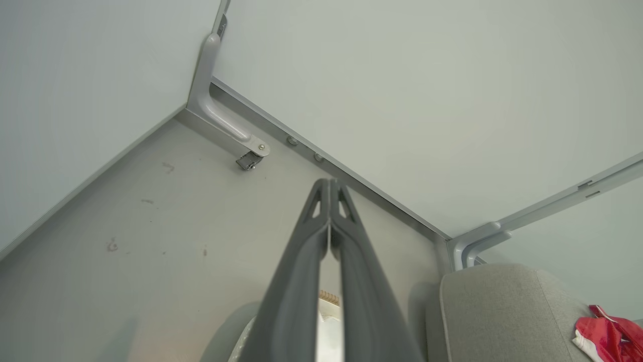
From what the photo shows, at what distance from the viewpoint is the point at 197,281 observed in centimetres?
43.5

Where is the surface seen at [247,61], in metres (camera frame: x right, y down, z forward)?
(-0.179, -0.264, 0.579)

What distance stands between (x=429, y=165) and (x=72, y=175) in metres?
0.733

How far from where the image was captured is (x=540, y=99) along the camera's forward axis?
20.16 inches

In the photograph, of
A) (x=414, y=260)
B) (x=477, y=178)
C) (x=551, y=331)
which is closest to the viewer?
(x=551, y=331)

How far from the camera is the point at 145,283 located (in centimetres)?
39.1

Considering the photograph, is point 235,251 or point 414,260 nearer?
point 235,251

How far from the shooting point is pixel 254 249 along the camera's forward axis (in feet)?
1.730

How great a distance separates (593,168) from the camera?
59.5cm

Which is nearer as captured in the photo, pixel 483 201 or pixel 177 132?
pixel 177 132

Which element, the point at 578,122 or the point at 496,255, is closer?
the point at 578,122

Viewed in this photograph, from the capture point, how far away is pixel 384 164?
709 millimetres

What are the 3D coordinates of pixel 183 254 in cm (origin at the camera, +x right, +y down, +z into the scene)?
(-25.8, 15.1, 44.6)

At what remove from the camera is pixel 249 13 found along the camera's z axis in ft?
1.668

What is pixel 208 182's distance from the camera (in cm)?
54.9

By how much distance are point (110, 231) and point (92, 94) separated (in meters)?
0.251

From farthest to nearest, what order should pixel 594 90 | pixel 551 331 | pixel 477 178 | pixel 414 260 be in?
pixel 414 260, pixel 477 178, pixel 594 90, pixel 551 331

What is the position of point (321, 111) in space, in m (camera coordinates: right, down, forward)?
(-0.004, -0.157, 0.633)

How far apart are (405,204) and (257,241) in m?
0.490

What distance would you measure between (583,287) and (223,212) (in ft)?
4.436

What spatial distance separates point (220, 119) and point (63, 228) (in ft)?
1.078

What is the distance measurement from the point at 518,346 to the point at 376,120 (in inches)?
21.09

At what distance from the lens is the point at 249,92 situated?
25.03 inches
